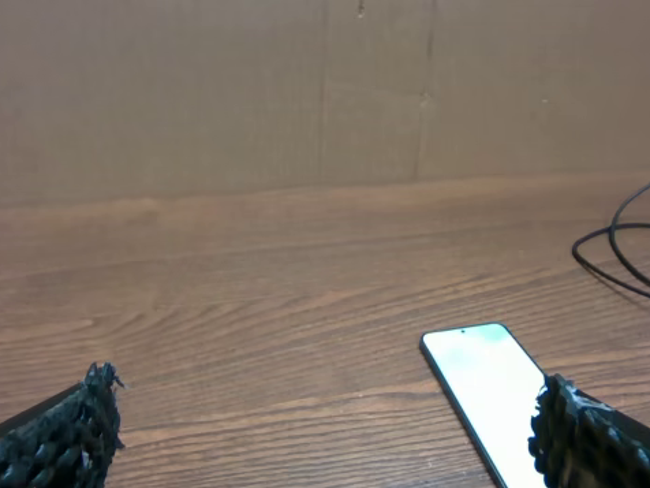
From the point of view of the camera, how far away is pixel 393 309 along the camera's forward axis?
0.395 metres

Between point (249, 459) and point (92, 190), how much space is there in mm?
446

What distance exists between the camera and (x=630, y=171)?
716 mm

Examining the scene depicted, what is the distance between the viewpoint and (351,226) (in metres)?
0.531

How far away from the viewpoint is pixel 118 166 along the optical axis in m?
0.568

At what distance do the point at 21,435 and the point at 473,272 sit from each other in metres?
0.429

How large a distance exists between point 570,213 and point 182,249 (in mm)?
485

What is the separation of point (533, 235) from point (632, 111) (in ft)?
1.190

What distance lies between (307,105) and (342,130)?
0.190ft

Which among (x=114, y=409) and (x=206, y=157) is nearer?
(x=114, y=409)

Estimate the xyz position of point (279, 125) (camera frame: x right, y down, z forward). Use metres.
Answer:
(-0.060, -0.157, 0.588)

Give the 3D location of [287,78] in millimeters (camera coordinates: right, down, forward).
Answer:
(-47, -210, 563)

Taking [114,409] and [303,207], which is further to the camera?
[303,207]

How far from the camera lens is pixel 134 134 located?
554 millimetres

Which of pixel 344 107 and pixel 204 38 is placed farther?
pixel 344 107

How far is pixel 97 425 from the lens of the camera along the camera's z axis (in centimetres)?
8.8

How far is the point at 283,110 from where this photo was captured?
22.83 inches

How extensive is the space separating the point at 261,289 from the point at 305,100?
28.3 centimetres

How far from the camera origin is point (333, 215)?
0.556 m

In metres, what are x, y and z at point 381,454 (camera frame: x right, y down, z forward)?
(0.035, 0.129, 0.271)

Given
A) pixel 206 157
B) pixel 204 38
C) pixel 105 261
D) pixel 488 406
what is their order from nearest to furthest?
pixel 488 406
pixel 105 261
pixel 204 38
pixel 206 157

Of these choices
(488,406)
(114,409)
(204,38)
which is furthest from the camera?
(204,38)

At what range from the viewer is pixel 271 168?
0.612 meters
